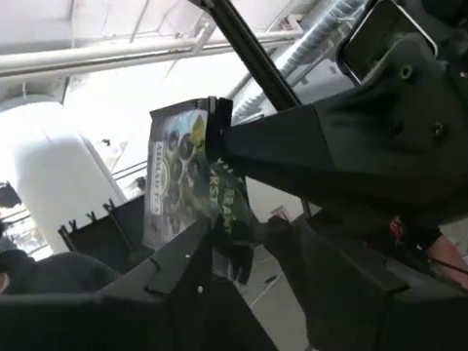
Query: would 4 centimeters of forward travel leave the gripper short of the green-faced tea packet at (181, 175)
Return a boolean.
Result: false
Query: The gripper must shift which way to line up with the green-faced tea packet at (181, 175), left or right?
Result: left
